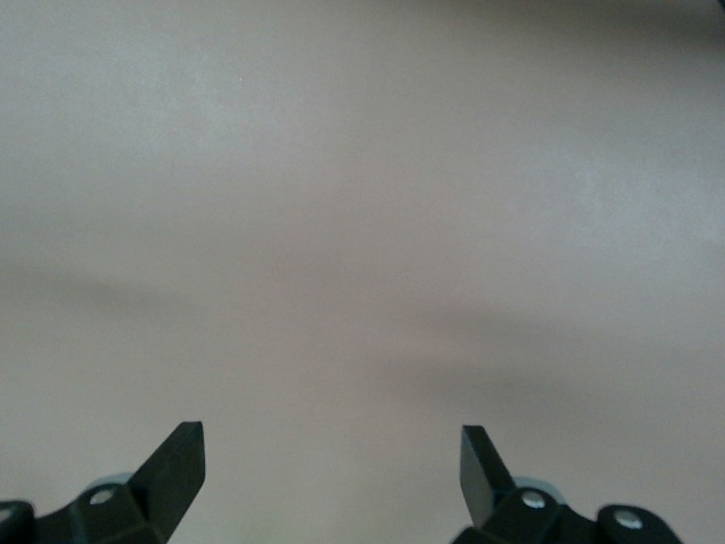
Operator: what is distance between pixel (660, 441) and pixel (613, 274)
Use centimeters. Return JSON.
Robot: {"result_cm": 26.0}
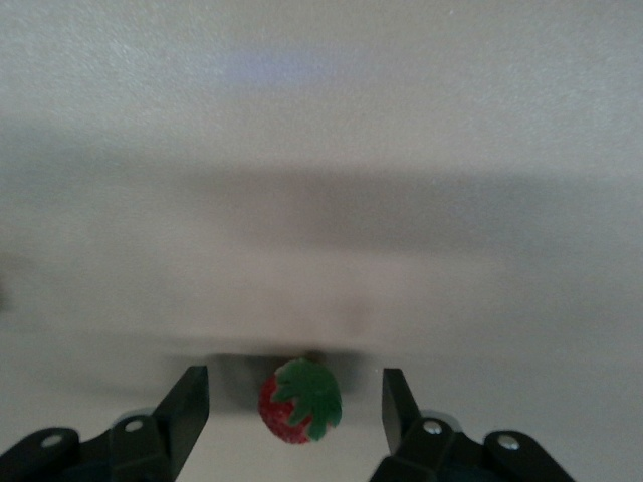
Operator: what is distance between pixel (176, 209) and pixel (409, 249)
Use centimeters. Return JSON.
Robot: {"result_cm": 8.8}
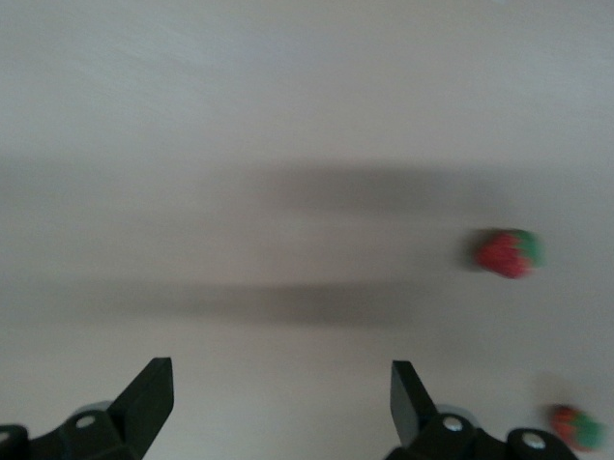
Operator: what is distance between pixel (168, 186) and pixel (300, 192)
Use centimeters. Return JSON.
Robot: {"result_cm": 8.6}
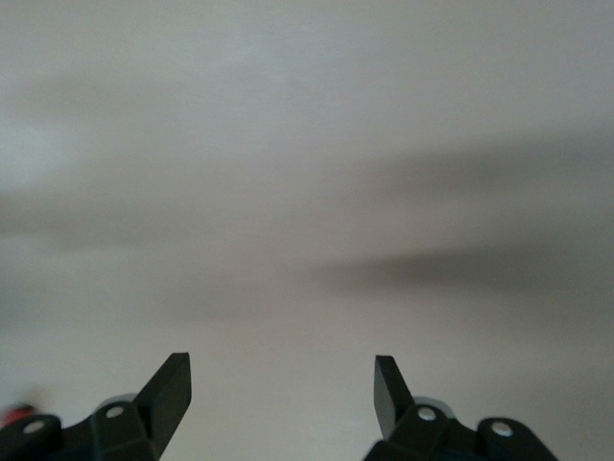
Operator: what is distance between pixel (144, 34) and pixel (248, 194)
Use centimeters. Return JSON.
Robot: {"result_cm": 15.2}
